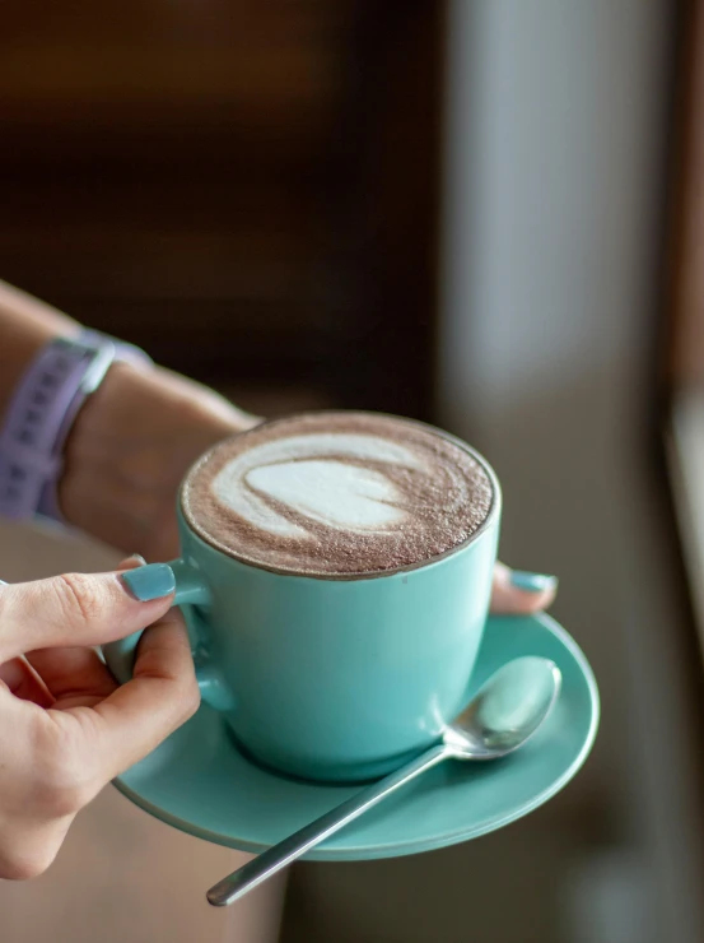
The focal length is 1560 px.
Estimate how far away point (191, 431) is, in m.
0.57
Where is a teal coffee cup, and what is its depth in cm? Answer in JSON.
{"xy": [332, 650], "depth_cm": 41.4}
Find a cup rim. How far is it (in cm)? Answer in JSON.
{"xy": [369, 572], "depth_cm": 40.5}
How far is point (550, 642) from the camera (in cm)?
48.5
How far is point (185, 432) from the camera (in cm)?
57.5
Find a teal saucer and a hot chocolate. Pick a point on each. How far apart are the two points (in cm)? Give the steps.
Teal saucer: at (405, 817), depth ≈ 42.0 cm
Hot chocolate: at (339, 493), depth ≈ 45.0 cm
Difference in the image plane ≈ 8.8 cm
Depth difference = 45.0 - 42.0 = 3.0 cm
Distance = √(difference in the image plane² + depth difference²) = √(8.8² + 3.0²) = 9.3 cm
